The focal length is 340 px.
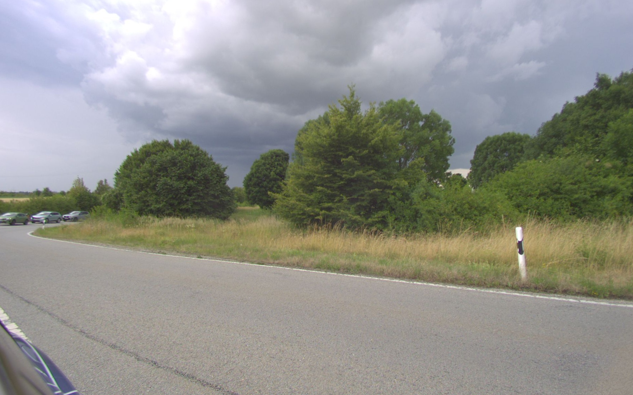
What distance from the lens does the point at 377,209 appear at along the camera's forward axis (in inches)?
622

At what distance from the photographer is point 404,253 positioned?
29.5 feet

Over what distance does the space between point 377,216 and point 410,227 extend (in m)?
1.39

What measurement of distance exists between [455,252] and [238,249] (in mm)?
6690

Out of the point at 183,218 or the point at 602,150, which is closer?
the point at 602,150

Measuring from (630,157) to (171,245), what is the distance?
21.8m

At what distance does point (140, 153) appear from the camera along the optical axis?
35.8 meters

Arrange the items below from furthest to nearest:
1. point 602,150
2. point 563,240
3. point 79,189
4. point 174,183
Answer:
point 79,189 > point 174,183 > point 602,150 > point 563,240

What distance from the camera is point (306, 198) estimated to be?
586 inches

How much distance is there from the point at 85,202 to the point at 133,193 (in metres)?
48.8

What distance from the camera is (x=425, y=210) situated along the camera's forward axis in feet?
43.0

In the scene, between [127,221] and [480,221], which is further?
[127,221]

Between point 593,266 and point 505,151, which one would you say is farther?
point 505,151

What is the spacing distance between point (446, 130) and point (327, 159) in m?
10.1

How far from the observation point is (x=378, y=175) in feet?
49.4

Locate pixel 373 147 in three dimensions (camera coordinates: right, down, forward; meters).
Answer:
(2.50, -2.13, 14.75)

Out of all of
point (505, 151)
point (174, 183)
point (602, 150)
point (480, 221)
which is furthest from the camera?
point (505, 151)

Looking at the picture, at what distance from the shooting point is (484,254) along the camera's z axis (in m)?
8.46

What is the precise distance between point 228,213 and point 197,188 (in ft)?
12.1

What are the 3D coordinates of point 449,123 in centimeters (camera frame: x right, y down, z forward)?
(844, -460, 2163)

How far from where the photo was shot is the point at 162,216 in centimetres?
2625

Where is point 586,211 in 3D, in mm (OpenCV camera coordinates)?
(12011, 589, 15235)

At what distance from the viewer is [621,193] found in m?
15.8
